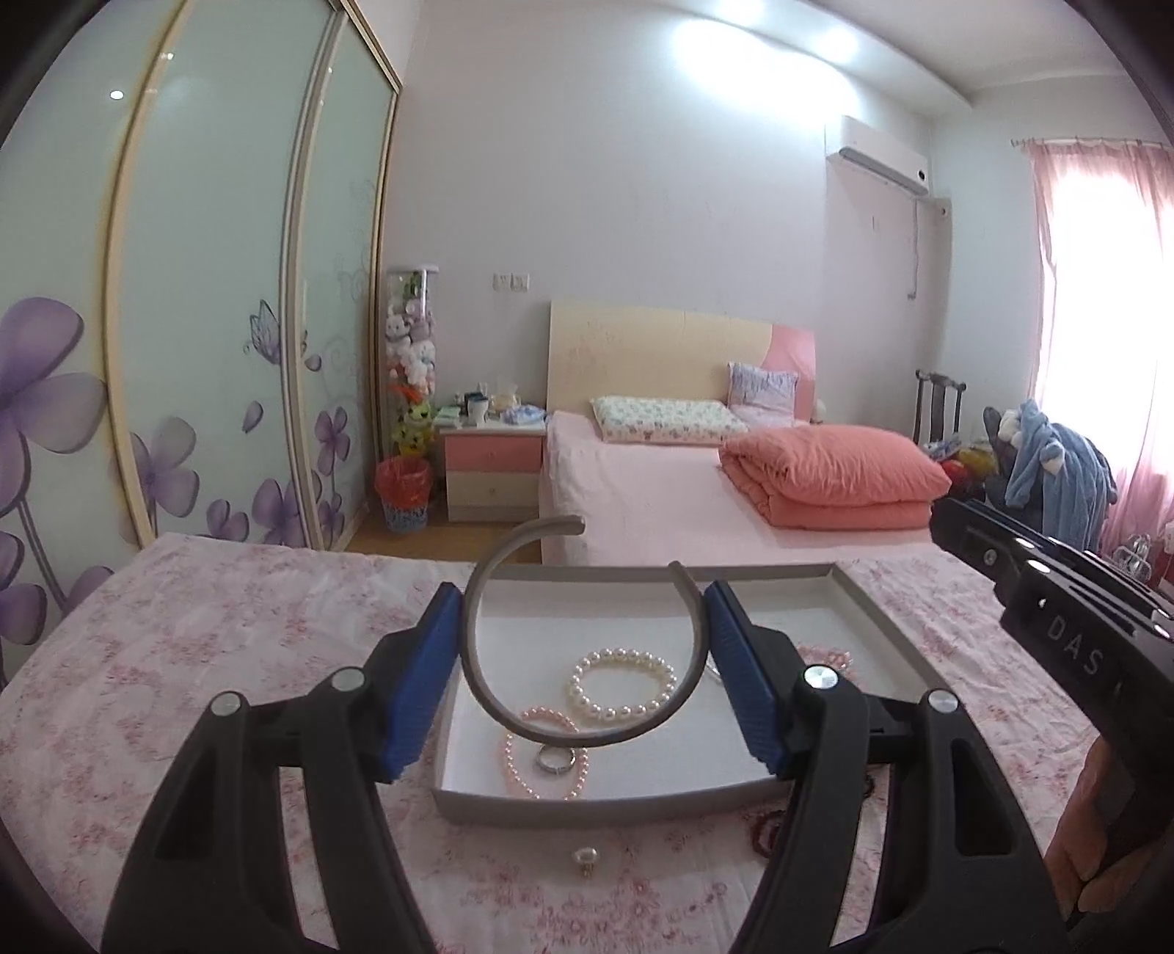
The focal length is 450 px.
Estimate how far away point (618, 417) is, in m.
1.886
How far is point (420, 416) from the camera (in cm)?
198.0
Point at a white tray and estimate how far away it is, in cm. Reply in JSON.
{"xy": [548, 617], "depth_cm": 34.1}
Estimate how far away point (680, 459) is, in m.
1.693
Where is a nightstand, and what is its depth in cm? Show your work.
Position in the image: (495, 461)
Edges: (490, 521), (492, 422)
Apparent span = sqrt((492 - 490)^2 + (521 - 422)^2) = 99 px
Physical span: about 45.7 cm
Distance from the camera = focal length * physical span / apparent span = 450 * 45.7 / 99 = 207.7 cm
